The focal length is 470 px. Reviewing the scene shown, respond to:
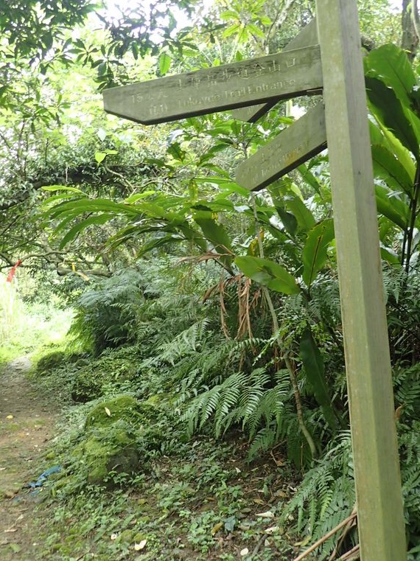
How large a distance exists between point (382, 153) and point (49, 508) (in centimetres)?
283

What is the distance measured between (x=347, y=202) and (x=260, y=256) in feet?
3.70

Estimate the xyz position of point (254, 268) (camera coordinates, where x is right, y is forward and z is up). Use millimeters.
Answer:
(193, 2010, 52)

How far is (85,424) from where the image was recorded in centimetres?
408

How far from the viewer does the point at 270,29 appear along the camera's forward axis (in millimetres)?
4397

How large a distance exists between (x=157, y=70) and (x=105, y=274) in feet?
12.4

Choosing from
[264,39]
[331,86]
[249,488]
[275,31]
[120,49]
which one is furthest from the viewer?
[275,31]

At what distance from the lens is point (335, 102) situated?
1.46m

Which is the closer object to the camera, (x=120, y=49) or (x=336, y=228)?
(x=336, y=228)

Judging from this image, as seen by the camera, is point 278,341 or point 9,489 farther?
point 9,489

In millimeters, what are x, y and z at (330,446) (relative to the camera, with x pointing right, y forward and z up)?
(600, 2339, -823)

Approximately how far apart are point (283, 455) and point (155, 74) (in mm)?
3646

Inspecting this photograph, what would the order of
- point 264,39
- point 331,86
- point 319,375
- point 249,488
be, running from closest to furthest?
1. point 331,86
2. point 319,375
3. point 249,488
4. point 264,39

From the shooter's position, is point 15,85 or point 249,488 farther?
point 15,85

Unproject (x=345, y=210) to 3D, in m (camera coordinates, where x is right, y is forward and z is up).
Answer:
(0.42, 1.45, 0.22)

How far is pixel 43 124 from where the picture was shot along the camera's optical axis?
5.87 m

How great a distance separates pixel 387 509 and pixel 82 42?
3.58 m

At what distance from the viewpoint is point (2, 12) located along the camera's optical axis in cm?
308

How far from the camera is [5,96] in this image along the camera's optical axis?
4128 millimetres

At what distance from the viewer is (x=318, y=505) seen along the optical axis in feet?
7.20

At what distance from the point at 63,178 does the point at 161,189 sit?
4.42 feet

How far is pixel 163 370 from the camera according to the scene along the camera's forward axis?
463 cm

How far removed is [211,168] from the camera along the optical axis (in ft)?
9.71
